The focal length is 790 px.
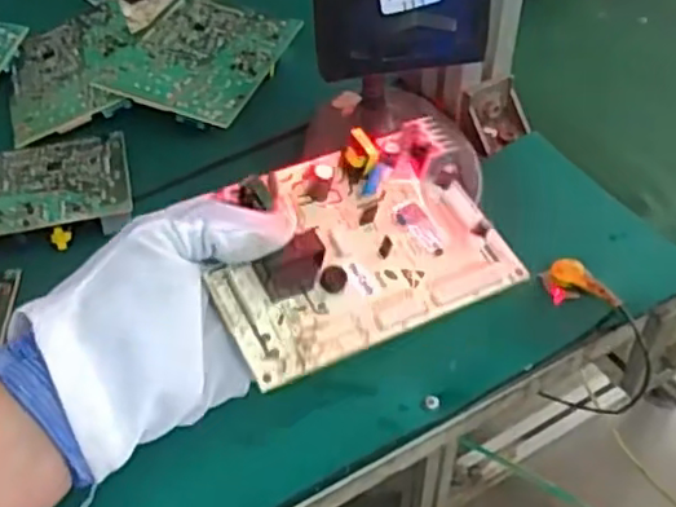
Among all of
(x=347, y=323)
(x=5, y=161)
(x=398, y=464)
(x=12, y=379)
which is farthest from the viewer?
(x=5, y=161)

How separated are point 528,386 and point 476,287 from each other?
0.073 m

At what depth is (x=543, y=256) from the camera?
45.3 centimetres

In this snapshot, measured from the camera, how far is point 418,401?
39.3 centimetres

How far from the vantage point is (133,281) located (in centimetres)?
30.3

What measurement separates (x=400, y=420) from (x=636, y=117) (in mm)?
273

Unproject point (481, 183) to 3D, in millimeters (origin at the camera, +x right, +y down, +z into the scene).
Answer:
(84, -42, 481)

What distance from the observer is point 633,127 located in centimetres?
52.3

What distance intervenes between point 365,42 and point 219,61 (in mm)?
233

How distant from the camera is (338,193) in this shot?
1.268 feet

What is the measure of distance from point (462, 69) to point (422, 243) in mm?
161

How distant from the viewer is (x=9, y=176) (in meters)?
0.480

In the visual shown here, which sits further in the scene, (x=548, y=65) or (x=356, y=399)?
(x=548, y=65)

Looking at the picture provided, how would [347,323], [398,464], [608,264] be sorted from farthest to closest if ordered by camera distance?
[608,264], [398,464], [347,323]

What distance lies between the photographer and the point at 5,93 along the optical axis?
1.803 feet

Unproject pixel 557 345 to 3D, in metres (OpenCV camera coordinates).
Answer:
(0.109, 0.046, 0.413)

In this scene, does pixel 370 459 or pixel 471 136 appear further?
pixel 471 136

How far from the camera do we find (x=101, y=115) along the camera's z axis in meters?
0.530

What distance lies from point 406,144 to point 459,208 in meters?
0.041

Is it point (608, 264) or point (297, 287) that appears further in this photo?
point (608, 264)

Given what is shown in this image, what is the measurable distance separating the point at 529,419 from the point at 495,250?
0.728 m

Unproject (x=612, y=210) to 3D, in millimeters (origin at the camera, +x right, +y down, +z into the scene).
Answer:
(155, -25, 468)

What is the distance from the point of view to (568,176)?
488 mm
